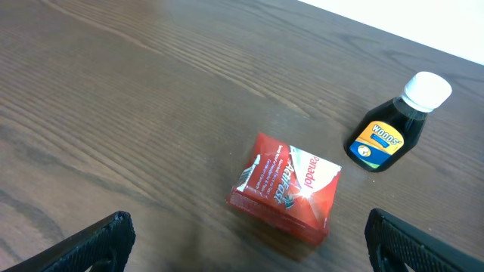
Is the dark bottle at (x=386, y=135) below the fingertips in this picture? Nope.
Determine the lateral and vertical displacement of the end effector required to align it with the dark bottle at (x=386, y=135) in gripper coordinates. You'd move 13.6 cm to the right and 2.9 cm down.
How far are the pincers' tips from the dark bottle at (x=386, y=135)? My estimate: 19.6 cm.
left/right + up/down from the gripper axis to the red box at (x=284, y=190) To center the red box at (x=284, y=190) on the tool axis, the gripper moves 3.4 cm to the right and 5.7 cm down.
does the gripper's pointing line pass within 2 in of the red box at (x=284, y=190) Nope.
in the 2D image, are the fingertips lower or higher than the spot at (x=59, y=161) In the 2D image, the fingertips appear lower than the spot at (x=59, y=161).
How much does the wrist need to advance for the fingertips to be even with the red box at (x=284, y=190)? About 9.2 cm along the axis.
